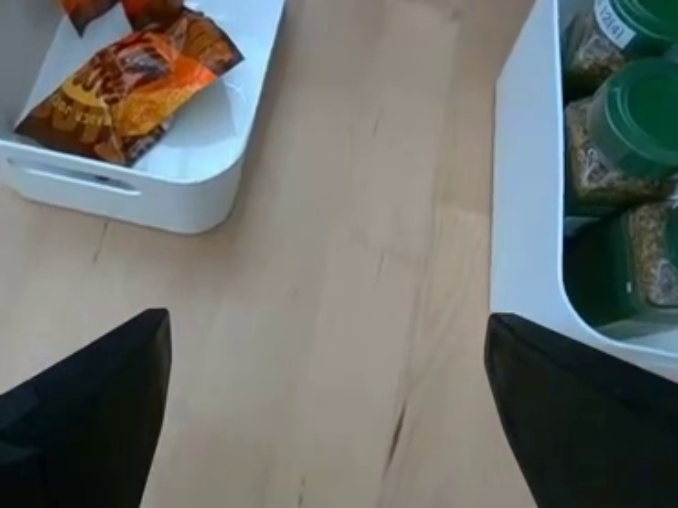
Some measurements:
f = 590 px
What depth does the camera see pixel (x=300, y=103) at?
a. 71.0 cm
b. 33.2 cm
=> b
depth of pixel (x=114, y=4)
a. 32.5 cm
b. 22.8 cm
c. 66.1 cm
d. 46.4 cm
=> a
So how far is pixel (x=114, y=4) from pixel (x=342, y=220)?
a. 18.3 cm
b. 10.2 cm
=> a
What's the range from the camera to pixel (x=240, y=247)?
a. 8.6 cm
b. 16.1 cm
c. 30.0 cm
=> c
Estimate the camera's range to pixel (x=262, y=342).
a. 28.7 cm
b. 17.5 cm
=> a
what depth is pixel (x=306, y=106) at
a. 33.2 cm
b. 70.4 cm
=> a
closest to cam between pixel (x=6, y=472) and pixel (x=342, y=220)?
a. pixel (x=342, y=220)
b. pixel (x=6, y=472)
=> b
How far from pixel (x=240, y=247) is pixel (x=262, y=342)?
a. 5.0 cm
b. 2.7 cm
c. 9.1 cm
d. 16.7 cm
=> a
